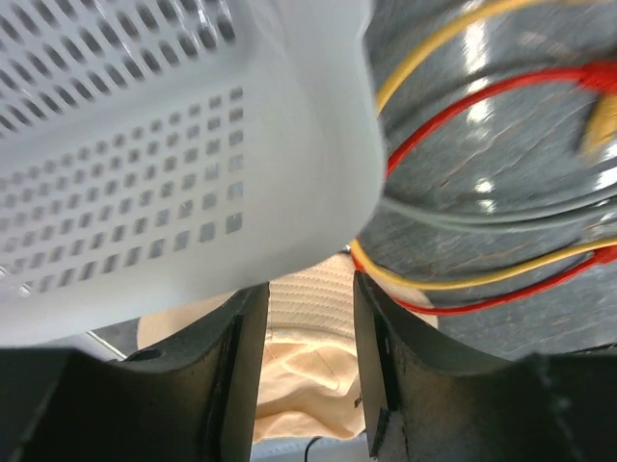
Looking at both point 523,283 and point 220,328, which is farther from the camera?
point 523,283

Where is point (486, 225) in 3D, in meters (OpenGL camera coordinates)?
(0.118, 0.005, -0.257)

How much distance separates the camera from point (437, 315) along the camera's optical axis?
1.041 feet

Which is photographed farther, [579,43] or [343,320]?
[343,320]

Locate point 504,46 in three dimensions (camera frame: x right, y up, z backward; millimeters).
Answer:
(92, 90, -180)

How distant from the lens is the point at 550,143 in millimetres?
217

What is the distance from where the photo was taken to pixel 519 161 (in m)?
0.22

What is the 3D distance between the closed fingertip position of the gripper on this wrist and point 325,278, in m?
0.12

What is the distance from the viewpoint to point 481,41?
0.18 m

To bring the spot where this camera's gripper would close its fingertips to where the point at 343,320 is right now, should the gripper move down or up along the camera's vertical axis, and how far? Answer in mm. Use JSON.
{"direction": "down", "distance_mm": 44}

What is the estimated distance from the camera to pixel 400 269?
0.28m

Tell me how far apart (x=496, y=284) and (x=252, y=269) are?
0.24 metres

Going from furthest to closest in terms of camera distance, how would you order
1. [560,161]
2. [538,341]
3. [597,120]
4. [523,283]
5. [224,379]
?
1. [538,341]
2. [523,283]
3. [560,161]
4. [597,120]
5. [224,379]

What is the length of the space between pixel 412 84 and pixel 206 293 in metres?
0.14

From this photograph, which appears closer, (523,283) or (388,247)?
(388,247)

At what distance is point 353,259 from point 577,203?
0.502ft

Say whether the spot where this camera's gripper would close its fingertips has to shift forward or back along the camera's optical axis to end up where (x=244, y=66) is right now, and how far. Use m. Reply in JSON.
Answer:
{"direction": "forward", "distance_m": 0.023}

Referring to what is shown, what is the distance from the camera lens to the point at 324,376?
292 millimetres

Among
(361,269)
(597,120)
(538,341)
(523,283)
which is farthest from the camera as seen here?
(538,341)

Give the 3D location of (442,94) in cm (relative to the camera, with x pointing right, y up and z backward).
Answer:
(6.6, 7.1, -19.5)

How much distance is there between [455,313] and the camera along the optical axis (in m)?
0.32

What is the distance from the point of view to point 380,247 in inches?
10.51

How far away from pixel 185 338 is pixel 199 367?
0.078ft

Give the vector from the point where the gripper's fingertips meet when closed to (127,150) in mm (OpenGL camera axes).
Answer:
(-89, 58, -33)

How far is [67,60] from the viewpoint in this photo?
16.9 cm

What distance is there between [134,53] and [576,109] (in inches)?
8.92

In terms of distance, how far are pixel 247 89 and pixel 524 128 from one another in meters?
0.15
